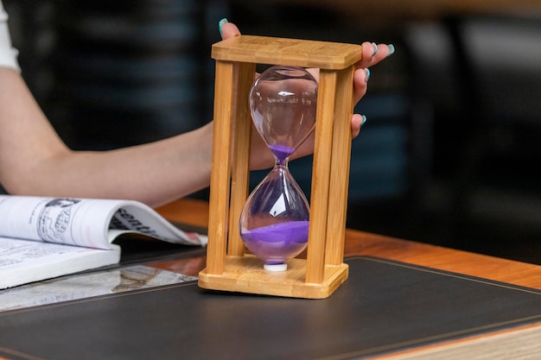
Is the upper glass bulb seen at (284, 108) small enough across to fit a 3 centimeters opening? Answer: Nope.
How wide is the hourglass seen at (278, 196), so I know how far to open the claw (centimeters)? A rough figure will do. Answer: 13 centimeters.
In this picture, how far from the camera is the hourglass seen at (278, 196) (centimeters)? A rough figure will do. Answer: 129 centimeters.
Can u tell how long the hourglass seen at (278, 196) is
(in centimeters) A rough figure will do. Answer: 24 centimeters.
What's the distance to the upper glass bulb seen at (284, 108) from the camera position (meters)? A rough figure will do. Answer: 1.26 meters.
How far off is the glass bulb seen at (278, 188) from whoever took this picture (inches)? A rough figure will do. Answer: 51 inches.
